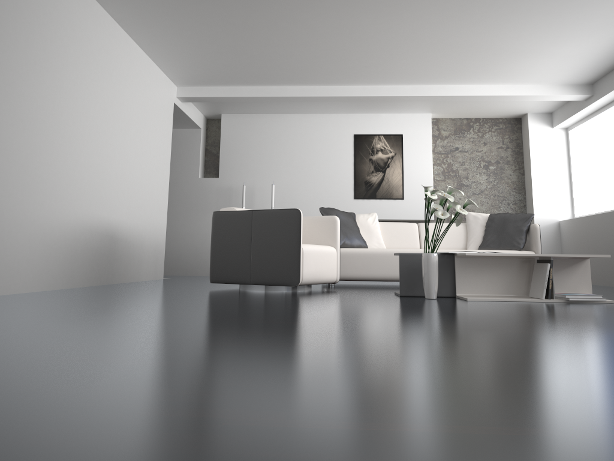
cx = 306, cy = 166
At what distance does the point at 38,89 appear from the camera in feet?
12.5

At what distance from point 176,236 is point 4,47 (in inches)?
195

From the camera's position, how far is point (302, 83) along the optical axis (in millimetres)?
6829

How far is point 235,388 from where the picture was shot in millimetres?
1036

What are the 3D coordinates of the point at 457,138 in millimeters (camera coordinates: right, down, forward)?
(2370, -451, 8297)

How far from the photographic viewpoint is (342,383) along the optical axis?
3.56ft

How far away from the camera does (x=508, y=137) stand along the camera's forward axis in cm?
825

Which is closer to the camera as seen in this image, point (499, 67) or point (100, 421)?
point (100, 421)

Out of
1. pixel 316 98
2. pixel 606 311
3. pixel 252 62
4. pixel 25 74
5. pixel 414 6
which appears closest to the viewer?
pixel 606 311

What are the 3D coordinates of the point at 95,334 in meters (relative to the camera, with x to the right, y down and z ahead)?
(-0.69, 0.55, 1.73)

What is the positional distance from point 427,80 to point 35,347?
5881 millimetres

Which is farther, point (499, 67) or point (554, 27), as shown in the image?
point (499, 67)

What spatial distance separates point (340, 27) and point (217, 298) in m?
2.95

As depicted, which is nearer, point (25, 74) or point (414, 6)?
point (25, 74)

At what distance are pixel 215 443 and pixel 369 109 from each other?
7407 mm

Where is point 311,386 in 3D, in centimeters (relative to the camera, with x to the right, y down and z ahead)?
(1, 44, 106)

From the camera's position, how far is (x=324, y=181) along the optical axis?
8.02 metres

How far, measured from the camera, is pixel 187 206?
8.09 meters

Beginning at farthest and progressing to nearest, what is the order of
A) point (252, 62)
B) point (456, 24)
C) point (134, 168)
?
point (252, 62) → point (134, 168) → point (456, 24)

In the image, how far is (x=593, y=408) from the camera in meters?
0.93

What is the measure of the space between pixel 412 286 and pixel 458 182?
15.2 ft

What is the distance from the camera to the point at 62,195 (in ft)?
13.6

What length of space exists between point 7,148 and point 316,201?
198 inches
